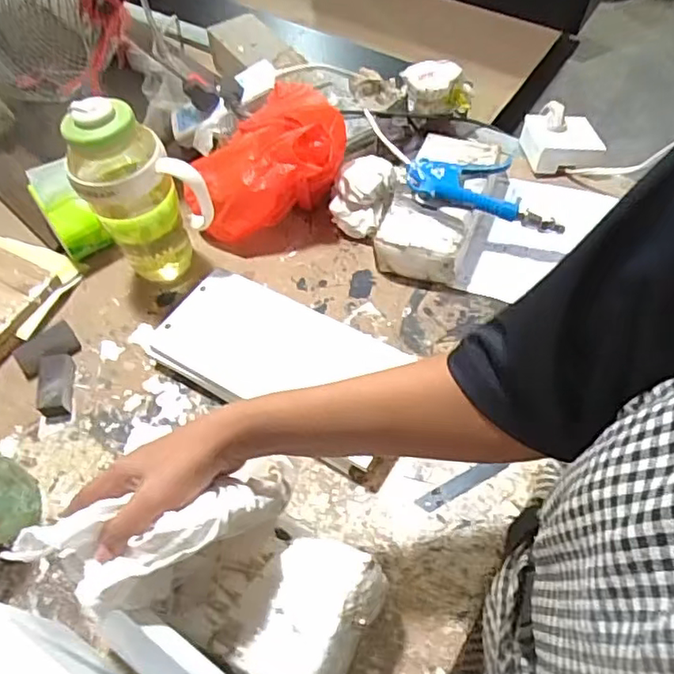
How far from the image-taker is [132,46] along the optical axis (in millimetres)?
907

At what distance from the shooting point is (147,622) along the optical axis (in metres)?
0.40

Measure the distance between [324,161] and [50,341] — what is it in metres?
0.39

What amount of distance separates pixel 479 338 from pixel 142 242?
0.46 m

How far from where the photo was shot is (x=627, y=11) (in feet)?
6.46

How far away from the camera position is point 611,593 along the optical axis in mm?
266

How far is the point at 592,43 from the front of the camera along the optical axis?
6.099 feet

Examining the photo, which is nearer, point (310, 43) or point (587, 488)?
point (587, 488)

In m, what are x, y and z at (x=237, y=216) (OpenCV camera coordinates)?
(-0.121, -0.147, 0.729)

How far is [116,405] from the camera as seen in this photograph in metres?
0.67

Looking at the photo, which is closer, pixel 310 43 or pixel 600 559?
pixel 600 559

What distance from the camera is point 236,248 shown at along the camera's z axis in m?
0.78

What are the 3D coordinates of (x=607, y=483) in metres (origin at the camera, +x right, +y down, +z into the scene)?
(0.124, 0.067, 0.274)

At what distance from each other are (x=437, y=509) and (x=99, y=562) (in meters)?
0.30

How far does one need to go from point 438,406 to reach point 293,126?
0.43 meters

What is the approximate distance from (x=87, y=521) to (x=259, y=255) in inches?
17.10

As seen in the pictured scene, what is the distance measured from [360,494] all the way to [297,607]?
0.16 m

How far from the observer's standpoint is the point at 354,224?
29.33 inches

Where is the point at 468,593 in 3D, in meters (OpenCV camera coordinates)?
(0.113, 0.221, 0.514)

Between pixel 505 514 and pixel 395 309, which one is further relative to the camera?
pixel 395 309

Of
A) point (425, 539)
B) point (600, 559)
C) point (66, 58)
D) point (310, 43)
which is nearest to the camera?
point (600, 559)

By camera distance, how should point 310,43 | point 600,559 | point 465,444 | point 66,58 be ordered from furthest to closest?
point 310,43
point 66,58
point 465,444
point 600,559

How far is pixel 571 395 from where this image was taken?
0.35 meters
